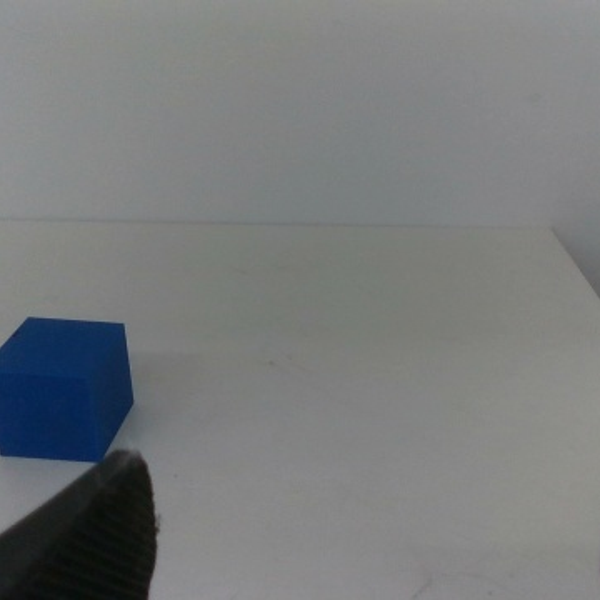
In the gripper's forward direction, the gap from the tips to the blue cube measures 0.218 metres.
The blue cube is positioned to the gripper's left.
